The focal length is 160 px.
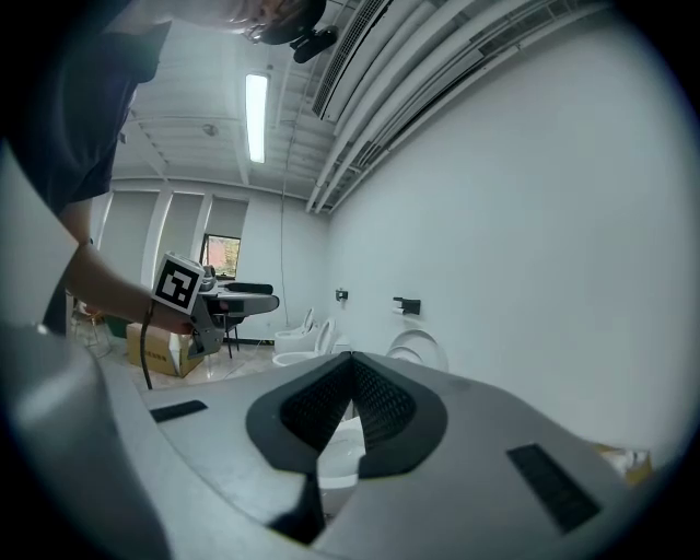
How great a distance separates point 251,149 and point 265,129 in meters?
0.388

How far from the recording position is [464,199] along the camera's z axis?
81.8 cm

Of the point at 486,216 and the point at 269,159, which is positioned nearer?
the point at 486,216

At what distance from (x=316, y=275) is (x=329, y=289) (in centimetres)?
51.7

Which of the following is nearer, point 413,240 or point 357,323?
point 413,240

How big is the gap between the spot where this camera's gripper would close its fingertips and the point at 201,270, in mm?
219

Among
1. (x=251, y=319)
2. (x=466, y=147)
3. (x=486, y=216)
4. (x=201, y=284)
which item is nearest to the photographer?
(x=201, y=284)

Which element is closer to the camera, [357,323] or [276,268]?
[357,323]

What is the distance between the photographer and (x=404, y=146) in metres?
1.346

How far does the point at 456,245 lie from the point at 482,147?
0.627 meters

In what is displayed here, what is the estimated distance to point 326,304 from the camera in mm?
2819

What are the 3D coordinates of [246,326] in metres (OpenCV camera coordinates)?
(-1.901, 0.896, 2.535)

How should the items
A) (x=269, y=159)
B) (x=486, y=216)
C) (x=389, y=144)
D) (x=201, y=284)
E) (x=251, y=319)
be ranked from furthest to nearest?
(x=251, y=319)
(x=269, y=159)
(x=389, y=144)
(x=486, y=216)
(x=201, y=284)

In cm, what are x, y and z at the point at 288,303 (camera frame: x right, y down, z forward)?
(-122.0, 51.4, 286.4)

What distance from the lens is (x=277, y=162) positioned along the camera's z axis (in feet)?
7.142

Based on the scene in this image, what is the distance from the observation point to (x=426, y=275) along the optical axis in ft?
3.409

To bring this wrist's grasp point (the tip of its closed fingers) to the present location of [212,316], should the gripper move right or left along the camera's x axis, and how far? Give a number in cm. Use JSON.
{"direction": "left", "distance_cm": 20.1}

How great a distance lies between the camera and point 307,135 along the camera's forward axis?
5.535ft

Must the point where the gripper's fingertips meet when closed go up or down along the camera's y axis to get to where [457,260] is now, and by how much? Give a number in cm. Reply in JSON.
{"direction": "up", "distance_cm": 13.2}

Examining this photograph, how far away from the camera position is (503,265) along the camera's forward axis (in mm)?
616

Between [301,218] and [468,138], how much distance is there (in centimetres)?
290.8

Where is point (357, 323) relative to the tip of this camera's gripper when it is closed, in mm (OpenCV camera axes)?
(22, 476, 1683)

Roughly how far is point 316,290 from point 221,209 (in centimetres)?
248.8

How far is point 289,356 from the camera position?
5.232ft

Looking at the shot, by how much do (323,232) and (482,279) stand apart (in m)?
2.925

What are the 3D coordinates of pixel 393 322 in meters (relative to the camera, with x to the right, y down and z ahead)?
(0.294, 0.371, 1.269)

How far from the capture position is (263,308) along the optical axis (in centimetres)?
24.5
